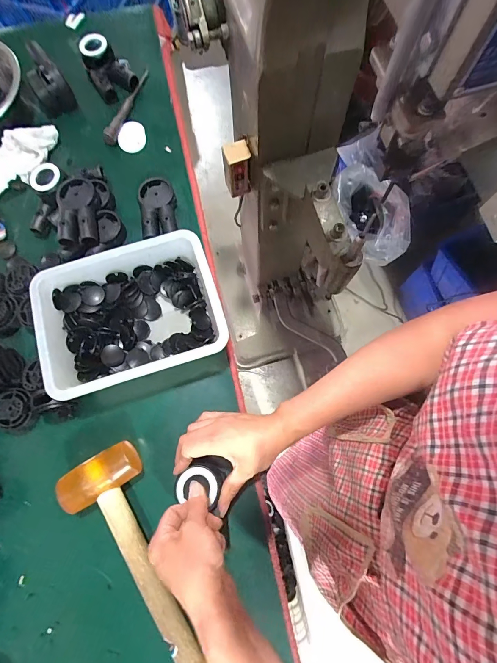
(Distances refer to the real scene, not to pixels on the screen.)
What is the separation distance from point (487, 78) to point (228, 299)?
3.611 ft

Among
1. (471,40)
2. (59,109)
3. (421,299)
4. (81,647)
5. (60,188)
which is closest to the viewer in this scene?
(471,40)

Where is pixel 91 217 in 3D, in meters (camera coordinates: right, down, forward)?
(-0.227, -0.164, 0.482)

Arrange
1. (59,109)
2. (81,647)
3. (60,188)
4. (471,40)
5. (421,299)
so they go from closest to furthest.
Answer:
(471,40)
(81,647)
(60,188)
(59,109)
(421,299)

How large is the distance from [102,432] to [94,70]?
59.1 centimetres

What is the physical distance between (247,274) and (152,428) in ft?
2.915

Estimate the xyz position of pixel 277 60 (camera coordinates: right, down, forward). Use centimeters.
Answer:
(3.8, -35.7, 44.0)

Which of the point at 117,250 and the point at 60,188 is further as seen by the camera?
the point at 60,188

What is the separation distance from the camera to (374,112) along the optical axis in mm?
256

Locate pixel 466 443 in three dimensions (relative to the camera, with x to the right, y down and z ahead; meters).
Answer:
(0.135, 0.070, 0.207)

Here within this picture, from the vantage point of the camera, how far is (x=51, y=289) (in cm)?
45.2

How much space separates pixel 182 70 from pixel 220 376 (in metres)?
1.638

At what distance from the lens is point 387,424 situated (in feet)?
1.294

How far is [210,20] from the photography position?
1.765 ft

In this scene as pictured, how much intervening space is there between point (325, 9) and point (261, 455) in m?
0.524

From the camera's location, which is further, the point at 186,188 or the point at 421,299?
the point at 421,299

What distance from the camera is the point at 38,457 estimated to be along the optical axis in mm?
452

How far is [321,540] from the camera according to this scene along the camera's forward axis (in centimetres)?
43.1

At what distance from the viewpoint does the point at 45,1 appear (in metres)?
1.060

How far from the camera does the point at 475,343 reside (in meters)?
0.230

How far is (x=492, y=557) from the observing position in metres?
0.167

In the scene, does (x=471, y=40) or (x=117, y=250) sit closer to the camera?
(x=471, y=40)

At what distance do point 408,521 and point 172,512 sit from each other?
9.56 inches
